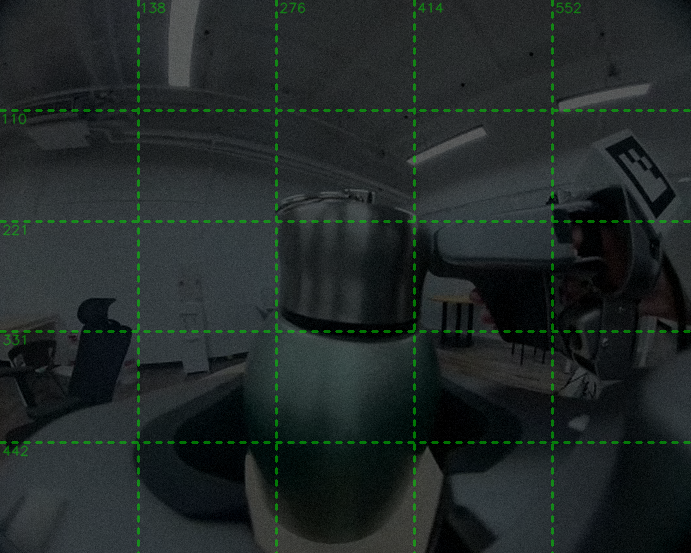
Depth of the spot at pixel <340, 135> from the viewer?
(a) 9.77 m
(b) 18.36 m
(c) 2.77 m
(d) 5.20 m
(c)
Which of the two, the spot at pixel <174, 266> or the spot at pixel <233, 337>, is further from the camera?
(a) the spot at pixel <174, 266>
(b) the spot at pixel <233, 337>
(b)
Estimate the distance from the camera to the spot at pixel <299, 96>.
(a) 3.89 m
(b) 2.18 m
(b)
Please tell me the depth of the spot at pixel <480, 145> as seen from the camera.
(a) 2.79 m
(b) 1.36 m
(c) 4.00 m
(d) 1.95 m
(a)
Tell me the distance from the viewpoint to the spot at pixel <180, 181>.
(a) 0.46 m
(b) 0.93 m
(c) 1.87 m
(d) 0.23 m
(c)
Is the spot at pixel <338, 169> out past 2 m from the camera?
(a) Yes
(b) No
(a)
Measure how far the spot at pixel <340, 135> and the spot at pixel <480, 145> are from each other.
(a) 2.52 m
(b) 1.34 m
(a)
